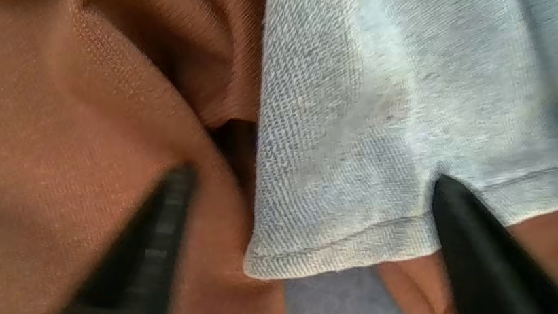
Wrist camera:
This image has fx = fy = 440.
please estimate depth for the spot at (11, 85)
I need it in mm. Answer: It's about 126 millimetres away.
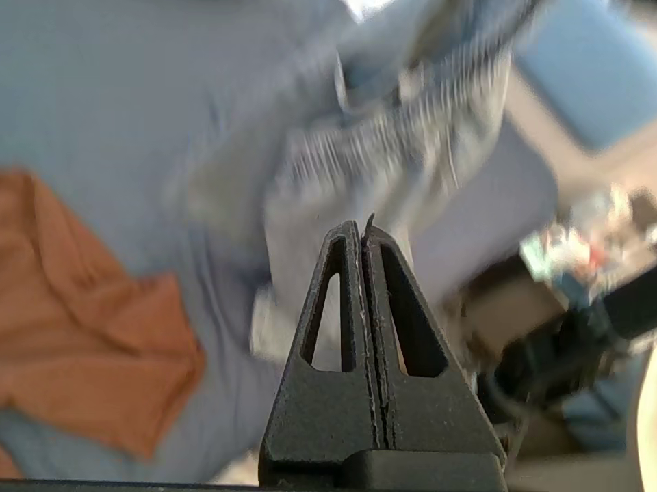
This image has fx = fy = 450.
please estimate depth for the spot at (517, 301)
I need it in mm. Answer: It's about 1397 millimetres away.
